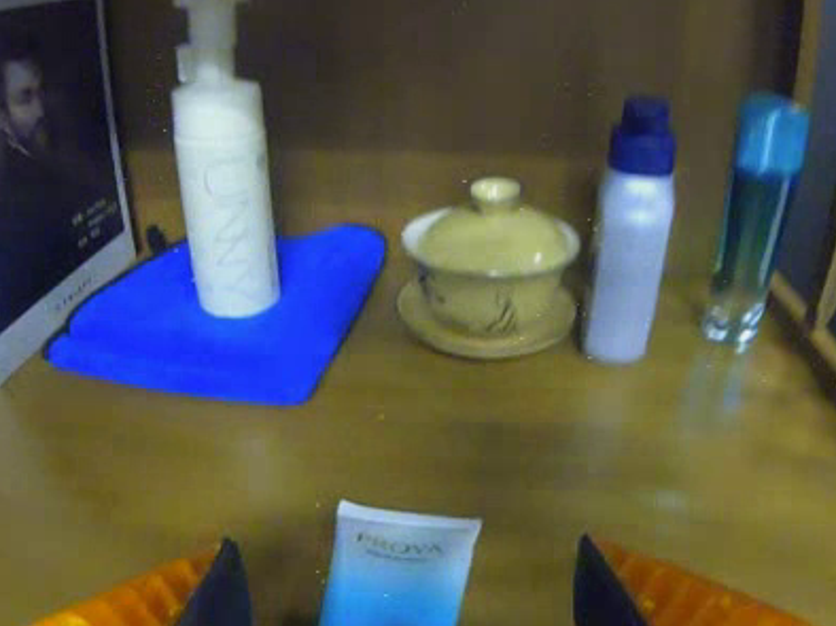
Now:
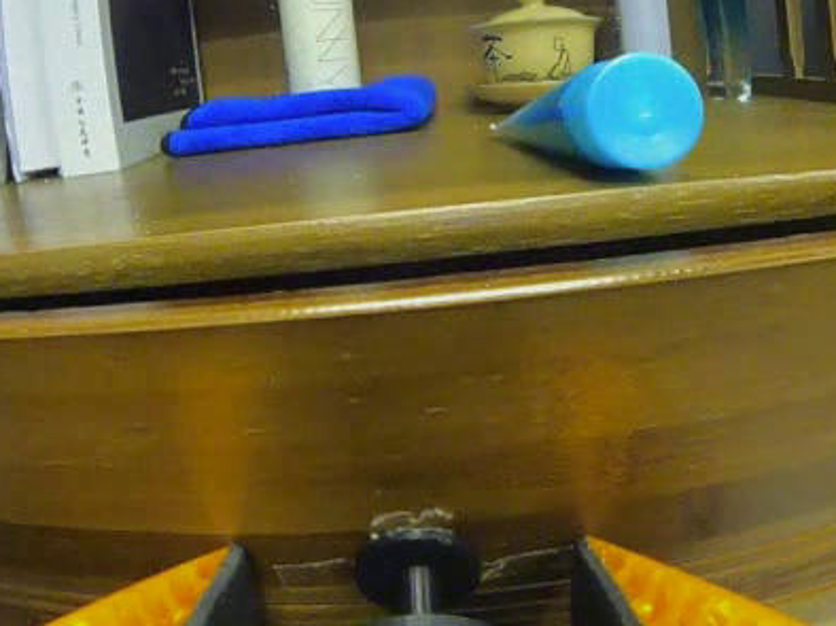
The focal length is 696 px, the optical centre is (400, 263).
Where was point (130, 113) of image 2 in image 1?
[8, 315]
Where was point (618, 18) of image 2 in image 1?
[598, 258]
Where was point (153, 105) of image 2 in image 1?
[49, 272]
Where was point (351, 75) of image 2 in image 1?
[259, 277]
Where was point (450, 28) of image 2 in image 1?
[416, 173]
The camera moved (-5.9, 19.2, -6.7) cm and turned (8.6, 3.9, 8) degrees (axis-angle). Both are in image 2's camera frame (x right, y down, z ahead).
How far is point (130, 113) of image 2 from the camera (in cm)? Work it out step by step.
Same point in image 1: (8, 315)
Lens distortion: too large to triangulate
Depth ≈ 33.7 cm
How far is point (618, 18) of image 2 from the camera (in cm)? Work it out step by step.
Same point in image 1: (598, 258)
Lens distortion: too large to triangulate
Depth ≈ 36.7 cm
